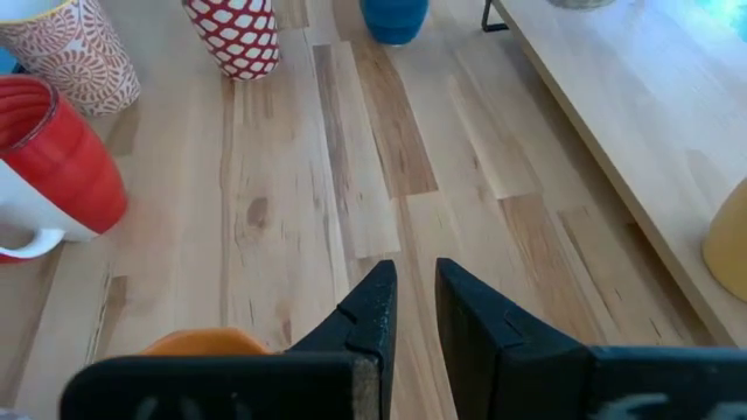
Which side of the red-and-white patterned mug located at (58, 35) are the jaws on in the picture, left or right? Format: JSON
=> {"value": "right"}
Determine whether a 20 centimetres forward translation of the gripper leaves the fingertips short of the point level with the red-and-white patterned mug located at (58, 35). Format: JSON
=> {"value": true}
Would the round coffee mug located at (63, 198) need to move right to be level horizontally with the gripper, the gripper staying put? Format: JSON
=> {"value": true}
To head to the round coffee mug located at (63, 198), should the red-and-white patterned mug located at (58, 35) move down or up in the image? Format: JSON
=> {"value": "down"}
